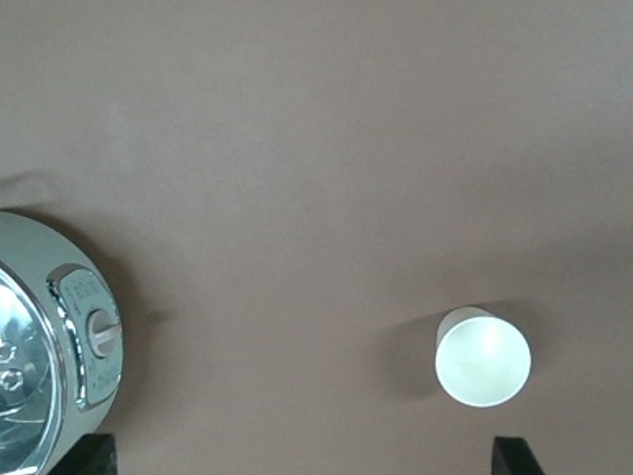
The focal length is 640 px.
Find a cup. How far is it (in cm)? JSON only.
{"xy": [482, 362], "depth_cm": 52.3}
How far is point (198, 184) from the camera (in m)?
0.60
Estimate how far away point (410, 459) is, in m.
0.62
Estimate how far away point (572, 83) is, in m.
0.58
